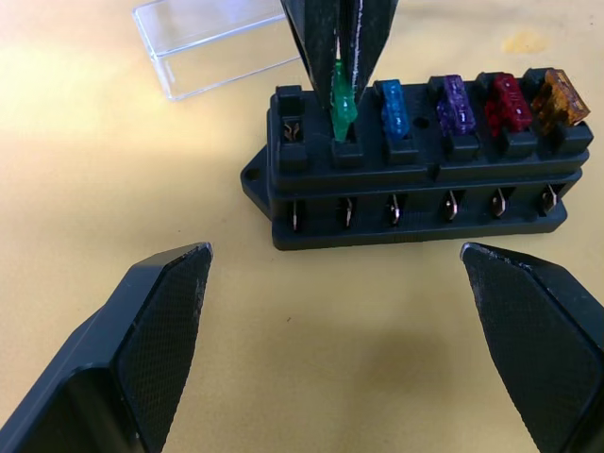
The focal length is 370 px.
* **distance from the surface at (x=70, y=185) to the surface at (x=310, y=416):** 5 inches
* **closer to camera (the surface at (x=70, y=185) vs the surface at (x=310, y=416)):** the surface at (x=310, y=416)
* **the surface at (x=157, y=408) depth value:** 3 inches
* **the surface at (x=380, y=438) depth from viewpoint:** 4 inches
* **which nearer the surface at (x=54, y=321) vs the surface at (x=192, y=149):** the surface at (x=54, y=321)
